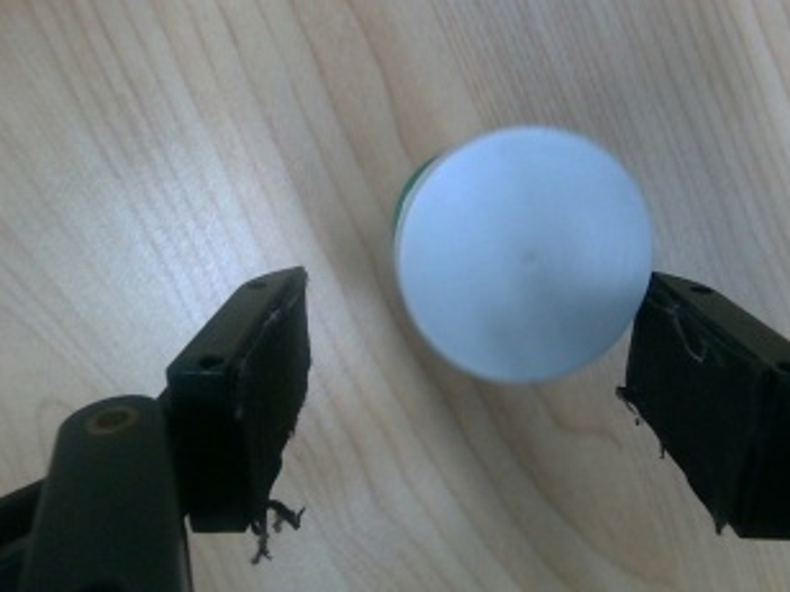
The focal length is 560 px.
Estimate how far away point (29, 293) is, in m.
0.138
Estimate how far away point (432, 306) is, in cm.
8.8
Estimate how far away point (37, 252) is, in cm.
13.6
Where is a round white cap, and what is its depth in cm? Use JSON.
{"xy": [521, 221], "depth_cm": 8.5}
